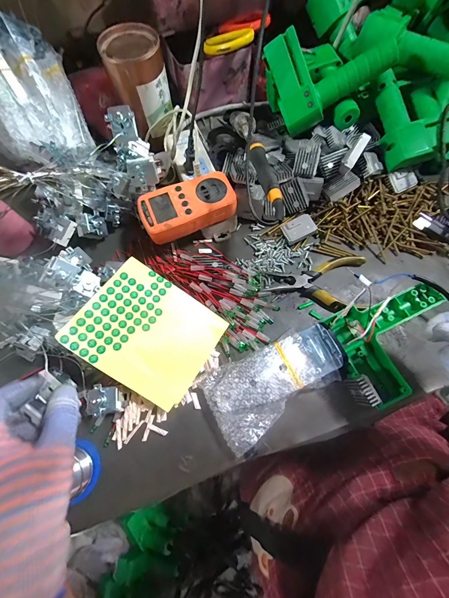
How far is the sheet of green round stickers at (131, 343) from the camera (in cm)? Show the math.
Edges: (90, 298), (200, 371)
Physical span: about 16.2 cm
Span in pixels = sqrt((200 - 90)^2 + (371 - 298)^2) = 132 px
Focal length: about 260 px
Depth = focal length * physical span / span in pixels = 260 * 16.2 / 132 = 31.9 cm
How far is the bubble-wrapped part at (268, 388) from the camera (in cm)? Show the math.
Edges: (216, 422), (341, 347)
Physical span: about 17.3 cm
Span in pixels = sqrt((341 - 216)^2 + (422 - 347)^2) = 146 px
Depth = focal length * physical span / span in pixels = 260 * 17.3 / 146 = 30.8 cm
